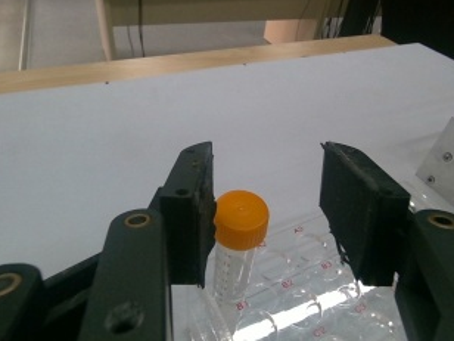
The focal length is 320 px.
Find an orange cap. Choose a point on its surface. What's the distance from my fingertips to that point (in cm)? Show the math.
Where the fingertips would meet: at (264, 182), depth ≈ 11.2 cm
Orange cap: at (241, 219), depth ≈ 11.3 cm
Forward = object depth - fingertip depth = 11.3 - 11.2 = 0.1 cm
Right of the fingertips ≈ -0.8 cm
Down from the fingertips ≈ 1.3 cm
Total distance = √(forward² + right² + down²) = √(0.1² + (-0.8)² + 1.3²) = 1.5 cm
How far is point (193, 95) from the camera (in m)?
0.403
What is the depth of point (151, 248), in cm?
6.4
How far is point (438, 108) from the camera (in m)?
0.439
